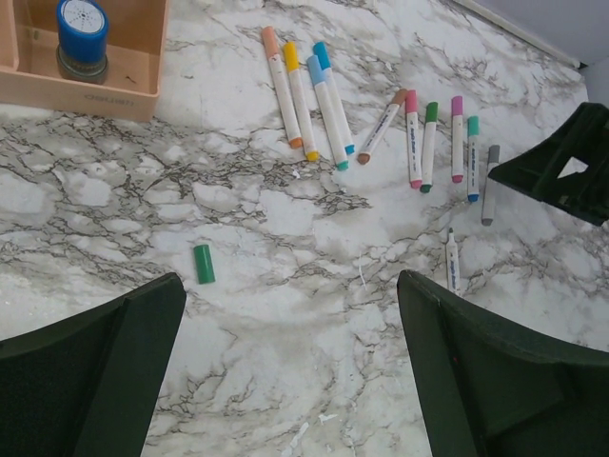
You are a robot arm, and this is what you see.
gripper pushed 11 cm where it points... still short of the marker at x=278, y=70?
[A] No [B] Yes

[B] Yes

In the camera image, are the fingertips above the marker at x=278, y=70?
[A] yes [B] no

[B] no

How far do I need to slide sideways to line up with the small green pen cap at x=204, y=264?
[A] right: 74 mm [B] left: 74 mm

[B] left: 74 mm

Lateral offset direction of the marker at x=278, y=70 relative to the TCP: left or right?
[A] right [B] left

[B] left

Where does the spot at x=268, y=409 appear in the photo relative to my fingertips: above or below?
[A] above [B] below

[B] below

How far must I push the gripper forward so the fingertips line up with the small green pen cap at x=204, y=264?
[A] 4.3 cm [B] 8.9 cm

[B] 8.9 cm

